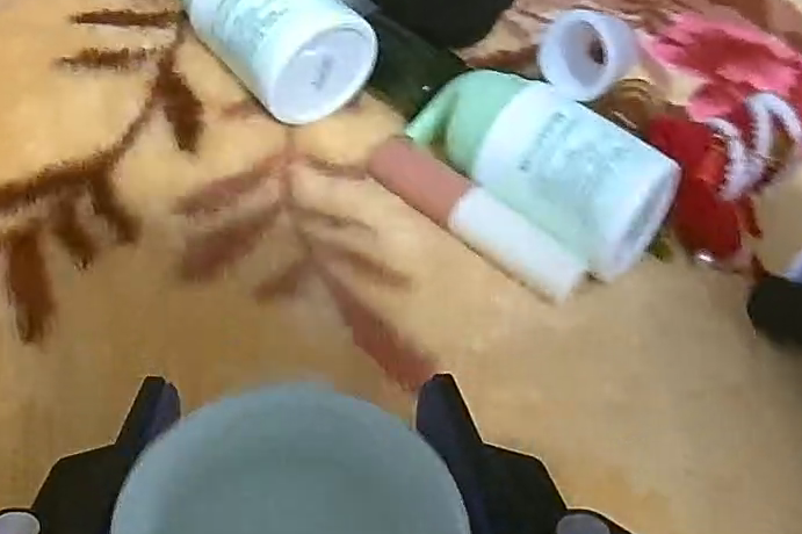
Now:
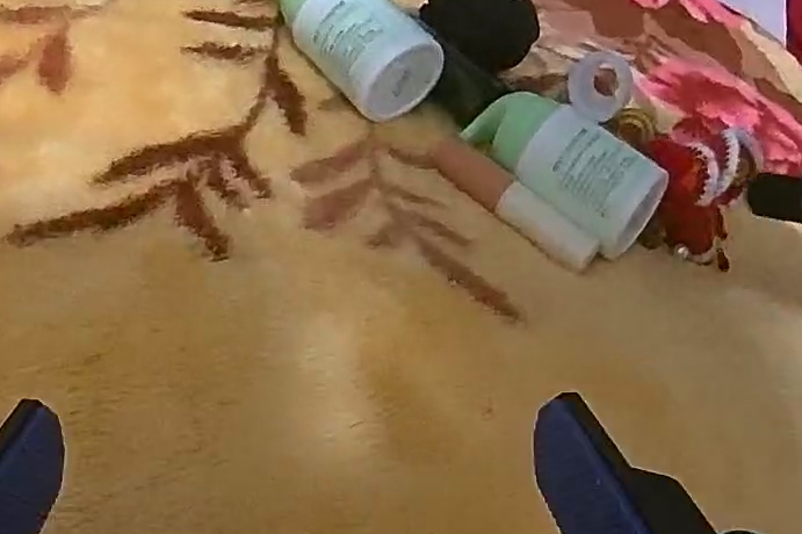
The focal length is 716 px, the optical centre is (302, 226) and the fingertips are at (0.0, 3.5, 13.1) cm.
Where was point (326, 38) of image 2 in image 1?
[223, 28]
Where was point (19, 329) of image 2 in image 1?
out of view
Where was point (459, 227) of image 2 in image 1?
[392, 257]
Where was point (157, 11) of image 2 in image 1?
[37, 19]
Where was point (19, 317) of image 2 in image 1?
out of view
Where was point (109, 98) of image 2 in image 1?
out of view
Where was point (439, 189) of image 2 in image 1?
[372, 207]
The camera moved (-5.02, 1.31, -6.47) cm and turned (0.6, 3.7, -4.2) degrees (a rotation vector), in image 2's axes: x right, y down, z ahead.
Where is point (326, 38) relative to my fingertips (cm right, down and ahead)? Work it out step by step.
In image 1: (223, 28)
Lens distortion: small
With the camera's turn undone = (223, 28) rotated by (-0.6, -3.7, 4.2) degrees = (191, 27)
Shift in x = 191 - 326 = -135 px
Pixels from centre = 191 - 302 = -111 px
Depth = (focal length * move right - pixels from centre * move ahead) / shift = (716 * (-5.02) - (-111) * (-6.47)) / (-135) = (-3594.32 - 718.17) / (-135) = -4312.49 / (-135) = 31.9 cm
Right of the camera ~ 1.1 cm
Down from the camera ~ -8.6 cm
From the fingertips = (right, down, depth) - fingertips = (1.1, -8.6, 31.9) - (0.0, 3.5, 13.1) = (1.1, -12.1, 18.8) cm
Between the fingers? no
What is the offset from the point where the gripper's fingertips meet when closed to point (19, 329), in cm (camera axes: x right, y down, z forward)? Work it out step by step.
In image 1: out of view, so can't triangulate
Depth by eye ~ 17.4 cm
Right of the camera ~ -7.3 cm
Down from the camera ~ 2.7 cm
From the fingertips = (right, down, depth) - fingertips = (-7.3, 2.7, 17.4) - (0.0, 3.5, 13.1) = (-7.3, -0.8, 4.3) cm
Between the fingers? no
